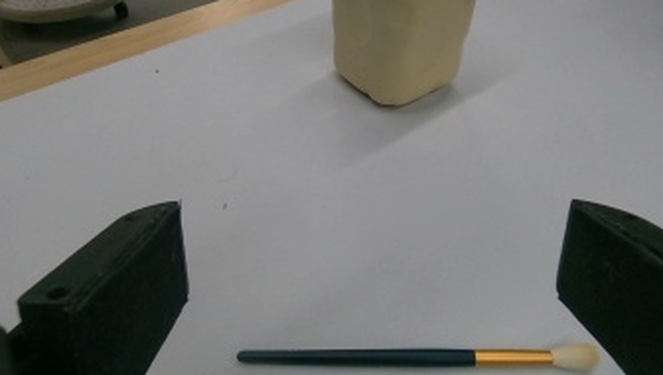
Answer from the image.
Q: what depth is point (223, 32) at
Options: 41.1 centimetres | 90.4 centimetres
A: 41.1 centimetres
Q: Which of point (220, 4) and point (656, 328) is at the greater distance from the camera?
Options: point (656, 328) | point (220, 4)
A: point (220, 4)
Q: How far would I have to move to get from point (239, 113) to point (10, 93) in a straight line?
Options: 12.8 centimetres | 22.1 centimetres
A: 22.1 centimetres
